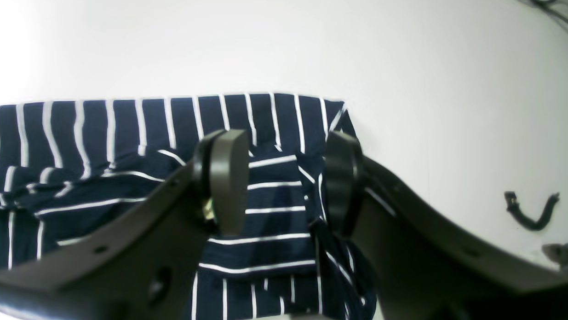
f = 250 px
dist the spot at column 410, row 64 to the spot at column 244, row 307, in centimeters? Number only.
35.7
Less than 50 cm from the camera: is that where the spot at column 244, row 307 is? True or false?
True
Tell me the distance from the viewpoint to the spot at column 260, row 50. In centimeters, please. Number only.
29.9
